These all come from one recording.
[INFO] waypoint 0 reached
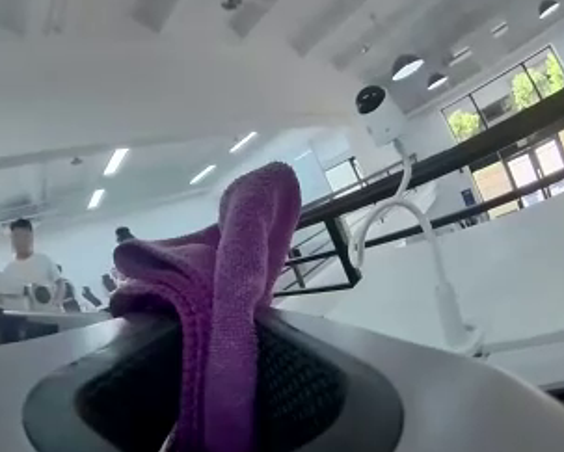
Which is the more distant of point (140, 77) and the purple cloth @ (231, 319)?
point (140, 77)
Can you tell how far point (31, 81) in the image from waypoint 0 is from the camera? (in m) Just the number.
1.64
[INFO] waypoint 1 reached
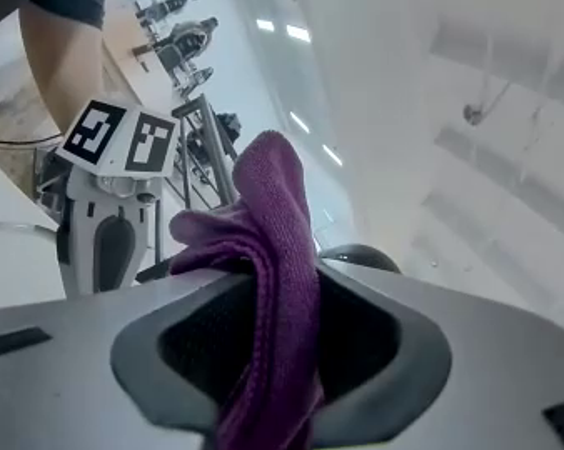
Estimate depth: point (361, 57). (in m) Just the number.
2.26
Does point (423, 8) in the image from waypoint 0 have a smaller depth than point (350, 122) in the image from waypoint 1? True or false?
False
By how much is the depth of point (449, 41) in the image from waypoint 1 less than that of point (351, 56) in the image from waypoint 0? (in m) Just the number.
3.58
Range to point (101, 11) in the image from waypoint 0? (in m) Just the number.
1.96
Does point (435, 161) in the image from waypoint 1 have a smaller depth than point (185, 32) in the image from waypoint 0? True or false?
False
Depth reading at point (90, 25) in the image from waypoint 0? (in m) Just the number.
2.00
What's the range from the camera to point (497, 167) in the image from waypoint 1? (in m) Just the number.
2.71
